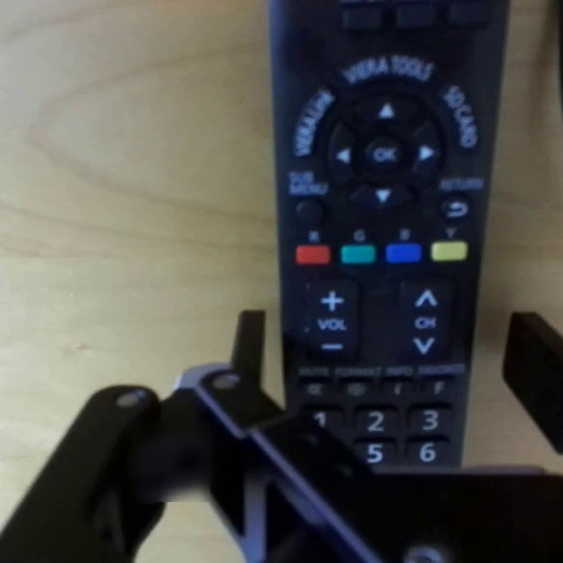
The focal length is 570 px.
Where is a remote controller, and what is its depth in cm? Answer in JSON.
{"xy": [387, 65], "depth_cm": 11.7}
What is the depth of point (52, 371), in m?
0.178
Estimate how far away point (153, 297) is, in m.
0.168
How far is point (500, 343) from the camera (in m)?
0.169
